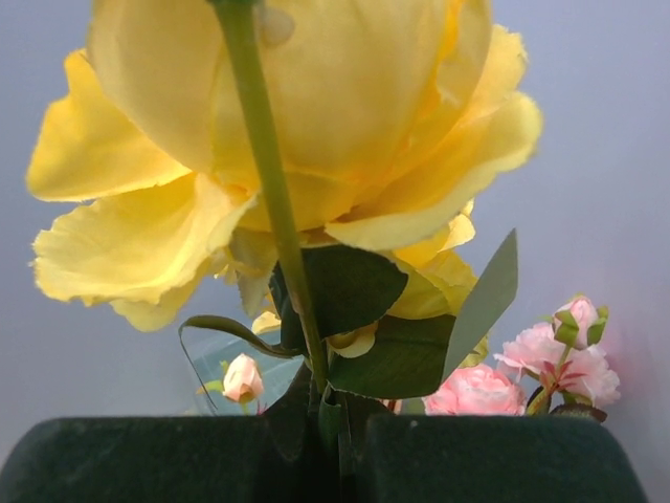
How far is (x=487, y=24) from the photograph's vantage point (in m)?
0.08

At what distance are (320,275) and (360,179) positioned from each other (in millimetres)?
22

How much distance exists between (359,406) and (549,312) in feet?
1.04

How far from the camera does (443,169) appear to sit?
84 millimetres

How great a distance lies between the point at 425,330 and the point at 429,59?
61 mm

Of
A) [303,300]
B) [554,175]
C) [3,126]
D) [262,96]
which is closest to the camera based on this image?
[262,96]

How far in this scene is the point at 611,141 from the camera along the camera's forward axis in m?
0.29

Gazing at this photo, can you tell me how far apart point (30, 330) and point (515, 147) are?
0.81 metres

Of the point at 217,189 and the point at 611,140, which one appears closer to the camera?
the point at 217,189

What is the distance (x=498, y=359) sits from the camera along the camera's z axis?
308mm

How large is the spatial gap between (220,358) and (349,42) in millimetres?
677

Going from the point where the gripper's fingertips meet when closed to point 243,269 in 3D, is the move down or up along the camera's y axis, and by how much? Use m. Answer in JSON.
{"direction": "up", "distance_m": 0.034}

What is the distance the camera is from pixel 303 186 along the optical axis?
80 millimetres

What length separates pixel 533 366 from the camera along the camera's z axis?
0.29m

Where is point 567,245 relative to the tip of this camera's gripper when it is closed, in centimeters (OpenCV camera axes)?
(17.5, -4.2, 19.0)

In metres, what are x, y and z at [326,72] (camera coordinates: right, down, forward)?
(-0.001, -0.028, 0.071)

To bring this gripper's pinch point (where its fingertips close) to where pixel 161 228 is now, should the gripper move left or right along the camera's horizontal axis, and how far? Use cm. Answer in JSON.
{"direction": "left", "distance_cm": 3.4}

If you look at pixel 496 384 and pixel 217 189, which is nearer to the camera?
pixel 217 189

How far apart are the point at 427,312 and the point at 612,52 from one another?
26.9 cm

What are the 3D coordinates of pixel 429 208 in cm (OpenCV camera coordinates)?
(1.7, -0.8, 8.1)

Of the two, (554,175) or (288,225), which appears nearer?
(288,225)

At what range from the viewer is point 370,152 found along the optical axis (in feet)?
0.26

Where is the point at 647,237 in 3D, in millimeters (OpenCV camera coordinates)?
(190, -9, 274)

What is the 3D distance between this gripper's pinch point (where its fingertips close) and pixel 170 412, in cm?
83.2

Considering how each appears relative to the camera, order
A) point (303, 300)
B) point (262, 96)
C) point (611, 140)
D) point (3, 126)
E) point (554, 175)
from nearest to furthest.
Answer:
point (262, 96) → point (303, 300) → point (611, 140) → point (554, 175) → point (3, 126)

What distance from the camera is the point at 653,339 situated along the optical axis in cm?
27.5

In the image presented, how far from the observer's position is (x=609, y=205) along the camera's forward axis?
0.30m
